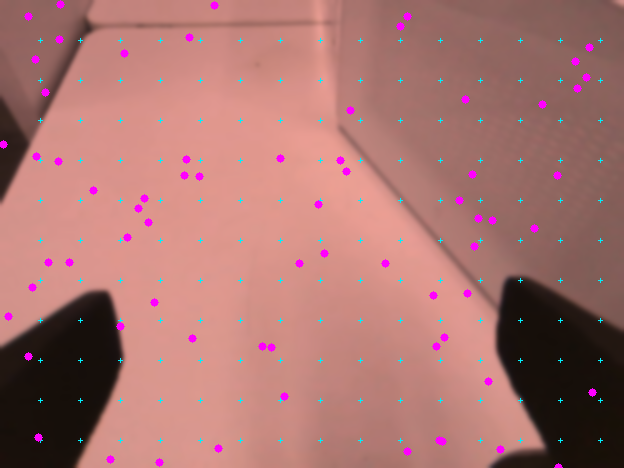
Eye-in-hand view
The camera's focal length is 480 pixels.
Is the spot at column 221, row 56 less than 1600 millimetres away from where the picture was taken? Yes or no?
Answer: yes
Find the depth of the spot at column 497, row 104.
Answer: Looks like 317 millimetres.
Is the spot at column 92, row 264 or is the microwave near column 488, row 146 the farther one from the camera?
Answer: That would be the spot at column 92, row 264.
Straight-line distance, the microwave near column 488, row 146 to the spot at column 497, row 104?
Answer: Around 33 millimetres.
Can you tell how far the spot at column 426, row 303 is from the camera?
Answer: Roughly 407 millimetres.
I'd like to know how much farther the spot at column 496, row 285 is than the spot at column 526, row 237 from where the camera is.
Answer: The gap is 53 millimetres.
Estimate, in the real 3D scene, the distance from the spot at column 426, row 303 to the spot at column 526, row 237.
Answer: Close to 105 millimetres.
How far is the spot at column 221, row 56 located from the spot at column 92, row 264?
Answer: Somewhere around 345 millimetres.
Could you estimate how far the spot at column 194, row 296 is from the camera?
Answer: It's about 410 millimetres away.
